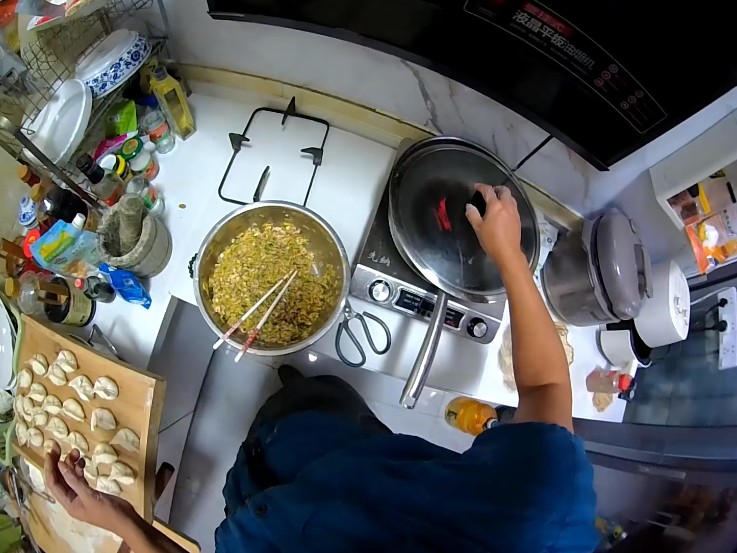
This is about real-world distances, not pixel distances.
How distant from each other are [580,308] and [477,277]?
0.393m

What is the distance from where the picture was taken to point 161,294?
0.572 m

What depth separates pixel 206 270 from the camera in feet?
1.774

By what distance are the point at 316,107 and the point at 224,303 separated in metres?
0.522

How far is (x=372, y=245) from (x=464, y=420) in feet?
3.403

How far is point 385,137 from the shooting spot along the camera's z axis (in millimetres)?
727

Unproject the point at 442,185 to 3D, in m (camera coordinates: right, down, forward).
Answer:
(0.162, -0.194, 0.648)

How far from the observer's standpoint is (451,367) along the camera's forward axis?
24.98 inches

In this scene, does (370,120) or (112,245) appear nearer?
(112,245)

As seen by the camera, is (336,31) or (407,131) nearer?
(336,31)

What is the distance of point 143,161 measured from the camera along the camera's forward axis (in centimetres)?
54.3

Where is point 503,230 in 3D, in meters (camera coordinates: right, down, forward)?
(0.212, -0.069, 0.455)

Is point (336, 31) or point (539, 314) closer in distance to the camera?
point (539, 314)

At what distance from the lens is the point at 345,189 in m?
0.698

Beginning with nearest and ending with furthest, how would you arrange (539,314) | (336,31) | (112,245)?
(539,314) → (336,31) → (112,245)

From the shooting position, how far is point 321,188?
68.7 cm

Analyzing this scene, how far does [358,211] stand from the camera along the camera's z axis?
2.271ft

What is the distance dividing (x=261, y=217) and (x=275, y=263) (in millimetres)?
100

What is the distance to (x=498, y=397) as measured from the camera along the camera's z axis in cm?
70.2

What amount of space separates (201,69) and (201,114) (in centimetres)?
13.2

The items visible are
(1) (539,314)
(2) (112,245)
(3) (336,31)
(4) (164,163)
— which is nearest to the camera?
(1) (539,314)

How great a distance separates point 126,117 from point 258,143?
37.6 cm

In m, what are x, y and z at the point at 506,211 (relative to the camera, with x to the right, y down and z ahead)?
(0.222, -0.102, 0.458)
